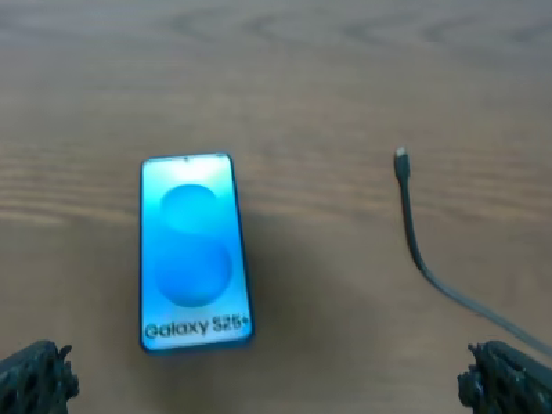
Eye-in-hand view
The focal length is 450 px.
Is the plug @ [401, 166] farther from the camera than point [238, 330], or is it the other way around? the plug @ [401, 166]
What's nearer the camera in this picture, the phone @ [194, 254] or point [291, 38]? the phone @ [194, 254]
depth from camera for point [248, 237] approximately 344 mm
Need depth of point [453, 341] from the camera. approximately 314 mm
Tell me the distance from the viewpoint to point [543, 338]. approximately 322 mm
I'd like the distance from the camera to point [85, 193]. approximately 353 mm
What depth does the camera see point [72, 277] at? approximately 313 mm
